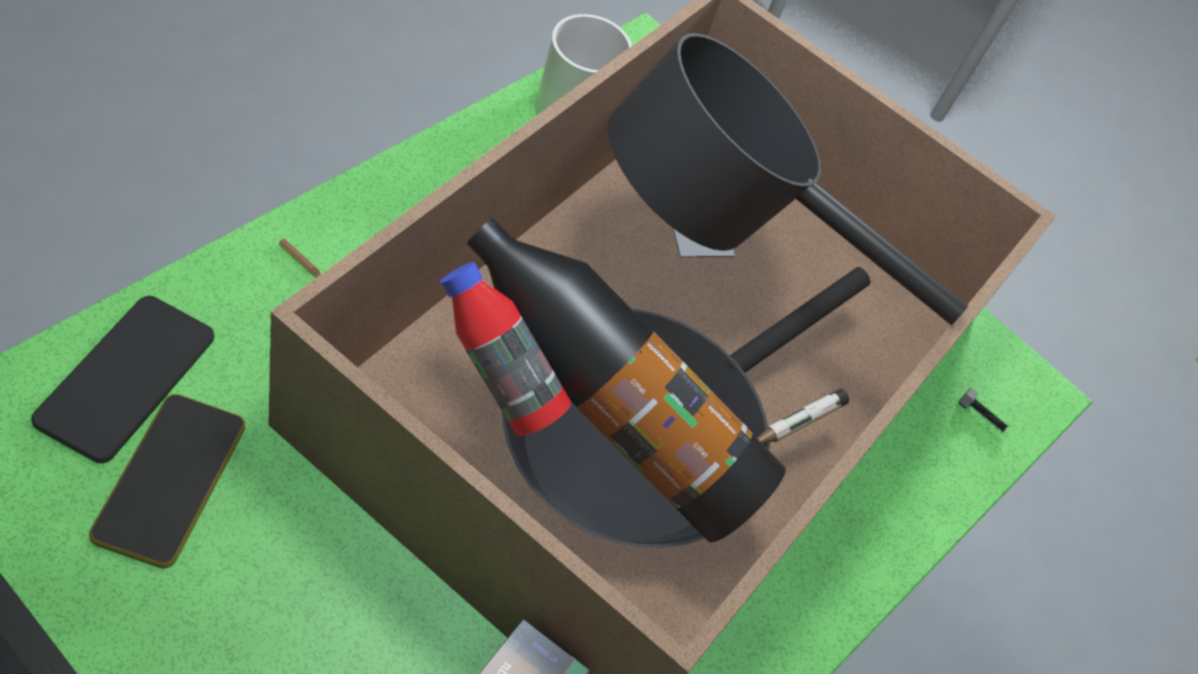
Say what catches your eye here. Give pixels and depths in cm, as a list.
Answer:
- pot (725, 178): 105.7 cm
- marker (805, 417): 113.6 cm

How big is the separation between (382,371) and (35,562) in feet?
1.05

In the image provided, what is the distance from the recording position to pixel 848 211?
109.9 centimetres

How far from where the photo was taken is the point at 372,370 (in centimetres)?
114.0

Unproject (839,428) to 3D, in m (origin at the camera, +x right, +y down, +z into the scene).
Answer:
(0.227, 0.086, 1.216)

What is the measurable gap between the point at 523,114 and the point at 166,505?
0.56 meters

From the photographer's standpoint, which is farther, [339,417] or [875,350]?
[875,350]

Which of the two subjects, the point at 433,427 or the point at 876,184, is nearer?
the point at 433,427

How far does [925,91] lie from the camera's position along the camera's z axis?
255.6cm

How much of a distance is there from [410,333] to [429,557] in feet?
0.75

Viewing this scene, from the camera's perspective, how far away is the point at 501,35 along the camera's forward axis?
238.0 centimetres

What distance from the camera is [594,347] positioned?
1.00 m

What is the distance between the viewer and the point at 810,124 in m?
1.31

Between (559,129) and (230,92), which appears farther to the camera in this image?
(230,92)

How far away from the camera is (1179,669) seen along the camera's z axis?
76.28 inches

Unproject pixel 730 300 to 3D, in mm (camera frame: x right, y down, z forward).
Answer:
(130, -36, 1274)

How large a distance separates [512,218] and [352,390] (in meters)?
0.32

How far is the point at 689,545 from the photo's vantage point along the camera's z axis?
111.2 cm
